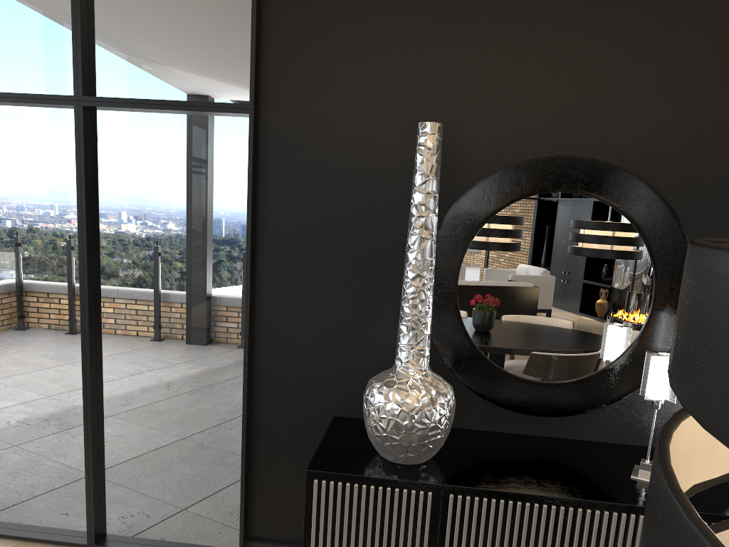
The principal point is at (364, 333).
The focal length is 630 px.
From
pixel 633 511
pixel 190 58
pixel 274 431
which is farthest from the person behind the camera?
pixel 274 431

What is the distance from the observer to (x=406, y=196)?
2.56 m

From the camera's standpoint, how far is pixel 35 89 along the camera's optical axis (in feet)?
8.69

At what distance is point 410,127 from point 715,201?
1.22 meters

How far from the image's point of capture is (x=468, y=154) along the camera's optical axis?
2504mm

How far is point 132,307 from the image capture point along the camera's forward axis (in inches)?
110

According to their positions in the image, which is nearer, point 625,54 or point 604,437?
point 625,54

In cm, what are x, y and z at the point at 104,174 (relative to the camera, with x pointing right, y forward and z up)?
(-111, 269, 68)

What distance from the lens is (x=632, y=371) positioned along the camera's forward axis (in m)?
2.57

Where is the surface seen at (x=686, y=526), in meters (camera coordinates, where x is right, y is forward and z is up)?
(0.12, 0.23, -0.07)

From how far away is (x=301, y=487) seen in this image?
9.40 ft

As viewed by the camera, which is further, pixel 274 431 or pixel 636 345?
pixel 274 431

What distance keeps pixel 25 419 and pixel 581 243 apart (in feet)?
8.56

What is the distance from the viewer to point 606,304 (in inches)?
99.9

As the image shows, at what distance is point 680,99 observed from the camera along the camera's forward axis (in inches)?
93.6

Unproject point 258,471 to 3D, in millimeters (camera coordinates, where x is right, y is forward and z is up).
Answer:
(-487, 2877, -632)

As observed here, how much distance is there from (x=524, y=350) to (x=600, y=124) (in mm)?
929

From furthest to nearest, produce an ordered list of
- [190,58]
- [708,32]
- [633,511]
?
[190,58] → [708,32] → [633,511]

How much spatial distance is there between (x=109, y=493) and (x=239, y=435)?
72 cm

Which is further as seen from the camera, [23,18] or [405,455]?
[23,18]

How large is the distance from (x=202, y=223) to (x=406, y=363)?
110cm

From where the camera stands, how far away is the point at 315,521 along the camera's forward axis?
87.9 inches

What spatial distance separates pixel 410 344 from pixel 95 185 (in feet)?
5.08
